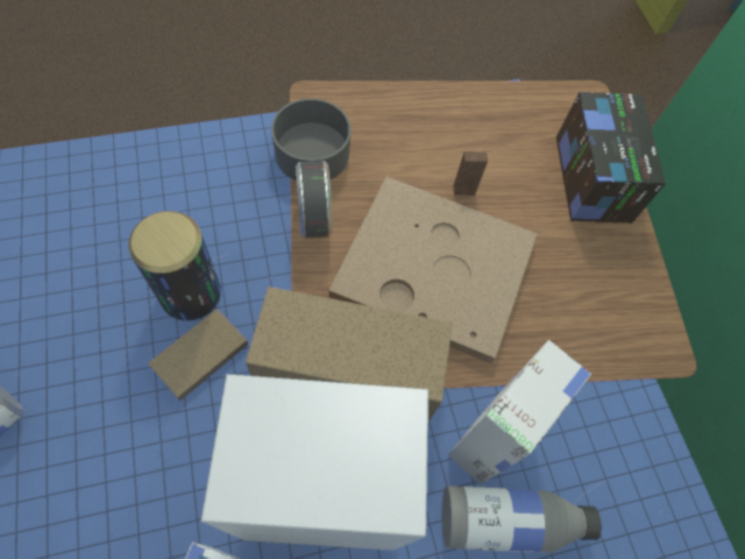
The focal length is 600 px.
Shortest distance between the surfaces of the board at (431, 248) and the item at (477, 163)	2.2 centimeters
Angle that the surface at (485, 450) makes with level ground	90°
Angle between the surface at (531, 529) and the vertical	68°
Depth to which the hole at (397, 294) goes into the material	1.0 centimeters
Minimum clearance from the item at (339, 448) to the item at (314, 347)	3.3 centimeters
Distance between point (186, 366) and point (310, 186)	22.4 centimeters
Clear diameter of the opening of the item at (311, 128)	8.9 centimeters
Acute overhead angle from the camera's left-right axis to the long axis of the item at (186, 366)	45°
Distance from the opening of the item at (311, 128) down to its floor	4.1 centimeters
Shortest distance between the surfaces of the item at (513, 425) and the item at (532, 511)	0.7 centimeters
